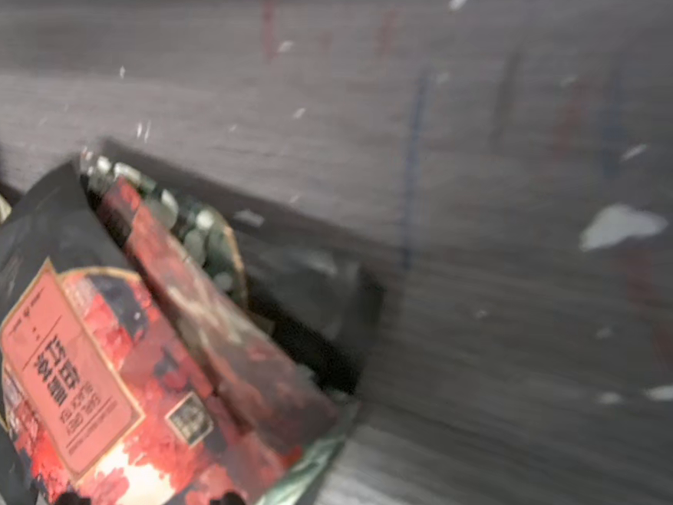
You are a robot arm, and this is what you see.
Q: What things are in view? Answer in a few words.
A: floral tea packets, grey surface
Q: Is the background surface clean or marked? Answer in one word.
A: marked
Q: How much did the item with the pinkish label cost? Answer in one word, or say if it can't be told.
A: Unknown
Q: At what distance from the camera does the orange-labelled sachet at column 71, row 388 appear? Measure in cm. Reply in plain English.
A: From the look of it, the orange-labelled sachet at column 71, row 388 is 11.8 cm from the camera.
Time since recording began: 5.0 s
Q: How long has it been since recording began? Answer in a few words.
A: 5.0 seconds
